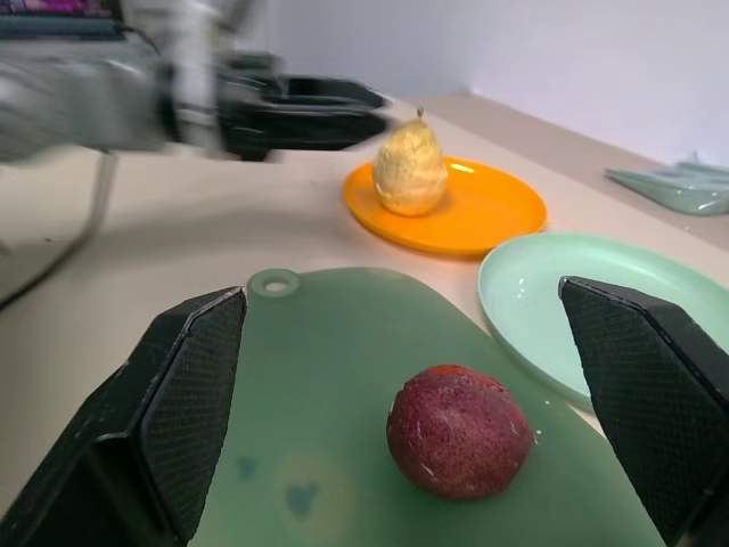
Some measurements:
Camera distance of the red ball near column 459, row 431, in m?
0.190 metres.
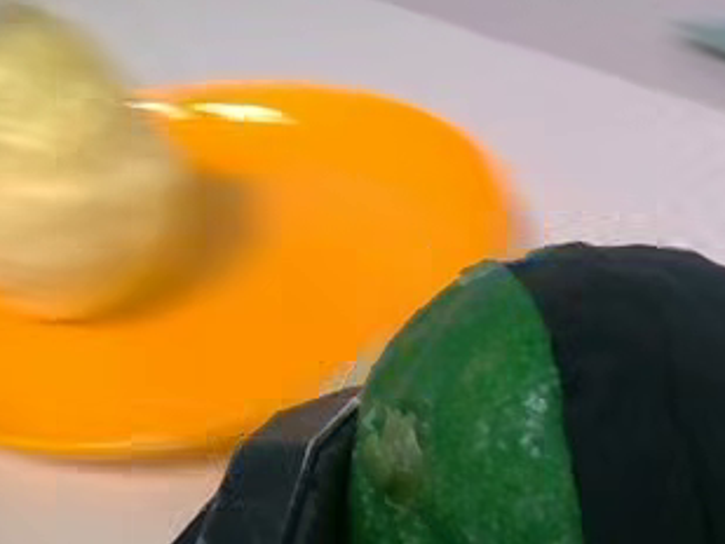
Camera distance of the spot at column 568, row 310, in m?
0.074 metres.
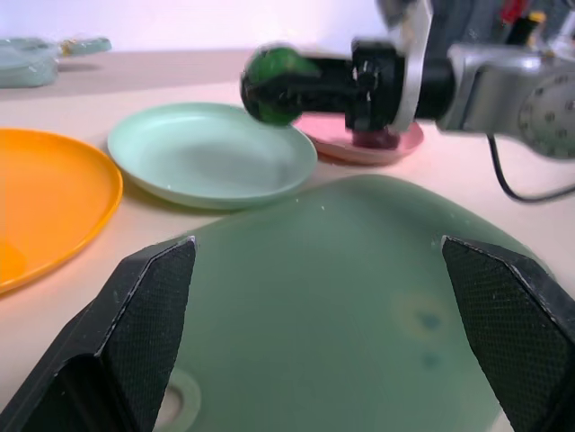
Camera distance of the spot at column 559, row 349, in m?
0.061 metres.
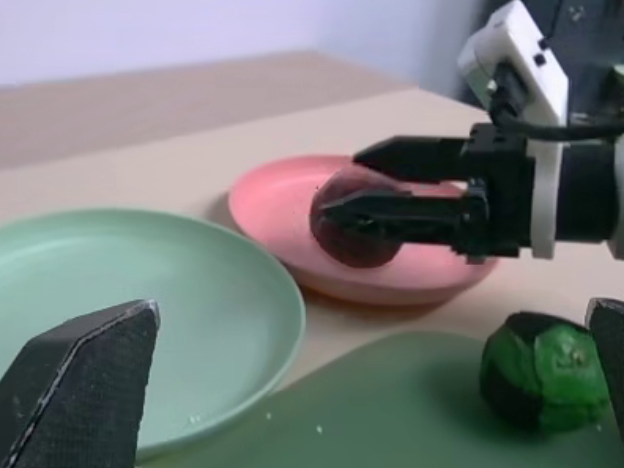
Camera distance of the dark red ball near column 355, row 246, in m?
0.354 metres.
